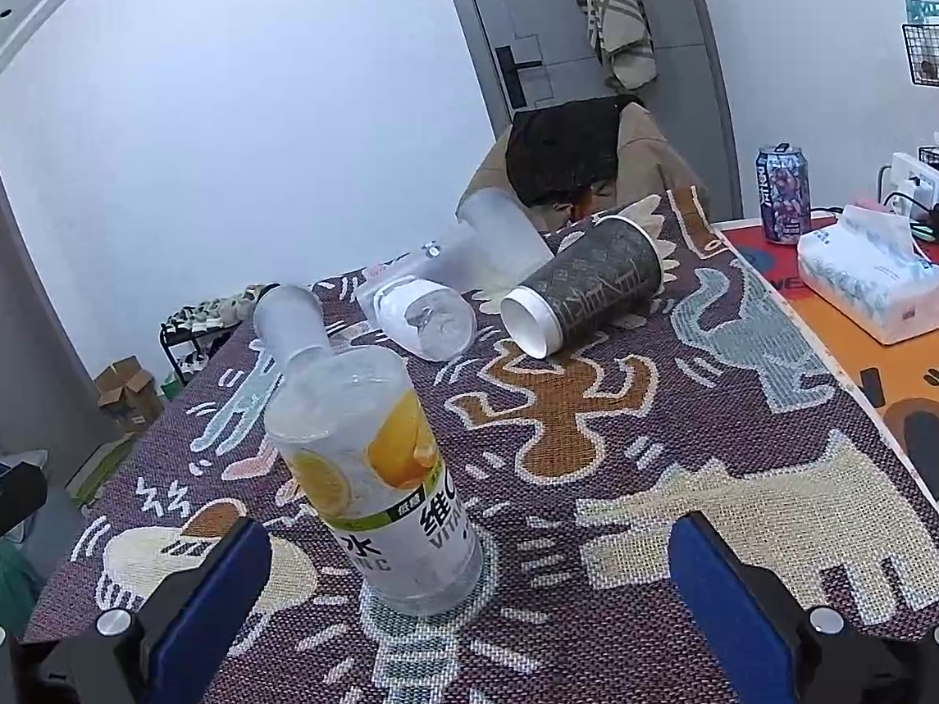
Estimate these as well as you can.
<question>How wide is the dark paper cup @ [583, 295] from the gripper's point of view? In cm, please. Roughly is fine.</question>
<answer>8 cm</answer>
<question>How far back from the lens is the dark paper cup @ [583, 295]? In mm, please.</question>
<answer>407 mm</answer>
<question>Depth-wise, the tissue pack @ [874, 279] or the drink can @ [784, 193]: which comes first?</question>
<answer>The tissue pack</answer>
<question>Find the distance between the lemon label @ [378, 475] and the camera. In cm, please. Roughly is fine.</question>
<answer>19 cm</answer>
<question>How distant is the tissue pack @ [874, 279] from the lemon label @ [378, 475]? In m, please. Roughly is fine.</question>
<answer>0.40 m</answer>
